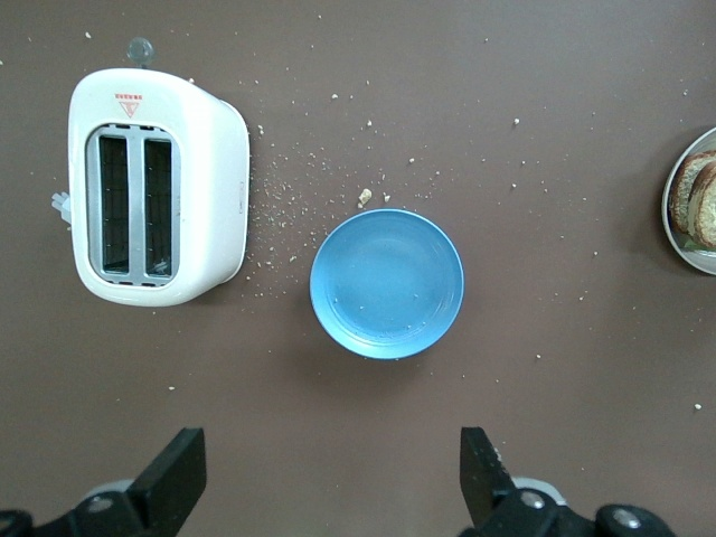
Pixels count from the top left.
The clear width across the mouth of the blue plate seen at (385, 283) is 184mm.
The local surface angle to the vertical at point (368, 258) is 86°.
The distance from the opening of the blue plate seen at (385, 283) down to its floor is 21mm.
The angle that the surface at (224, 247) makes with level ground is 89°.
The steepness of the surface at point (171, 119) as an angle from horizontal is 1°.
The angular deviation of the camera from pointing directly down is 10°.
